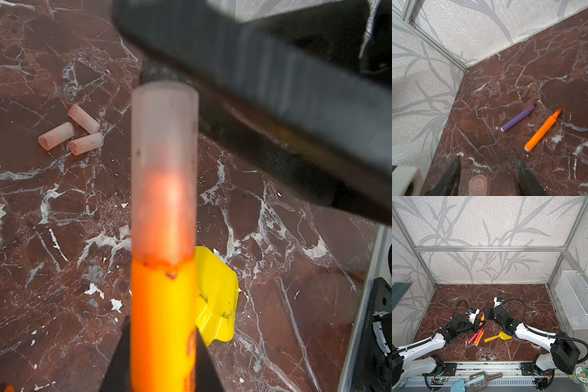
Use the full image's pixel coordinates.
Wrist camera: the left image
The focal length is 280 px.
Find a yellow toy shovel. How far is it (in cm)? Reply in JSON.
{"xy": [217, 300], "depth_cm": 26.1}
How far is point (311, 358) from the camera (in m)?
0.312
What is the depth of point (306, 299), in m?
0.356
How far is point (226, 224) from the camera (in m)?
0.358
